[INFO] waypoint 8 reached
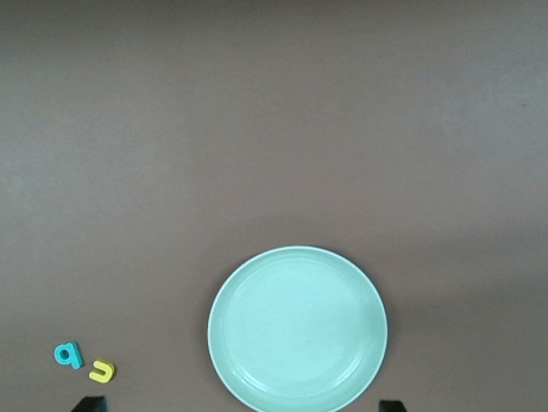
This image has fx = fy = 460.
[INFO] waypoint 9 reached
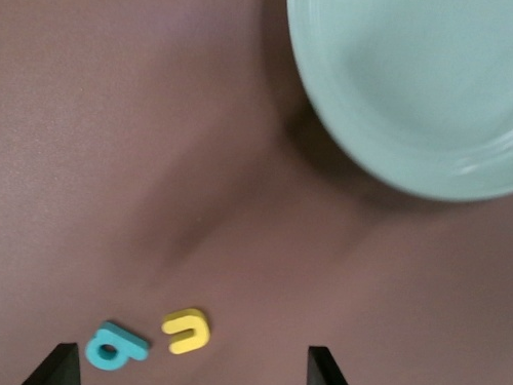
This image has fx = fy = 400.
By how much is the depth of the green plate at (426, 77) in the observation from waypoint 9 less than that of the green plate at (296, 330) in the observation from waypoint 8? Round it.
0.32m
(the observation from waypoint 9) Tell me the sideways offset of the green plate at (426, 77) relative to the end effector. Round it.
Right: 0.12m
